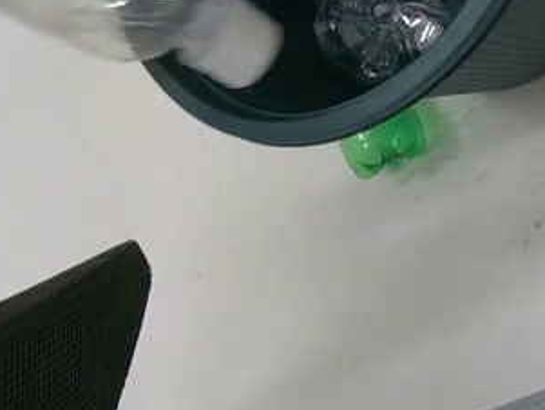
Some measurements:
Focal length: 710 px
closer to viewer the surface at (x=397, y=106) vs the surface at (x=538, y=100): The surface at (x=397, y=106).
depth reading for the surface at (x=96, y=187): 76.3cm.
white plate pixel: White plate not visible.
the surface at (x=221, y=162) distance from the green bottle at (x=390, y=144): 20.4cm.
